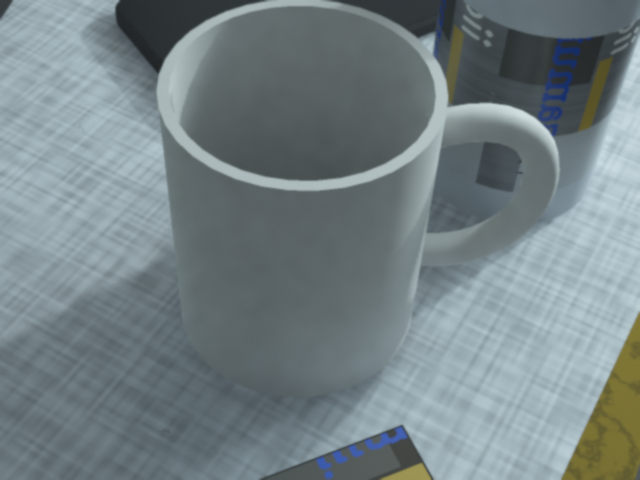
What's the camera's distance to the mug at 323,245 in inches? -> 9.6in
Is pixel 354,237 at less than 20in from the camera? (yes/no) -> yes
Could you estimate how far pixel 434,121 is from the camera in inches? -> 9.6in
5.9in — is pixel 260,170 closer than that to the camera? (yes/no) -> no
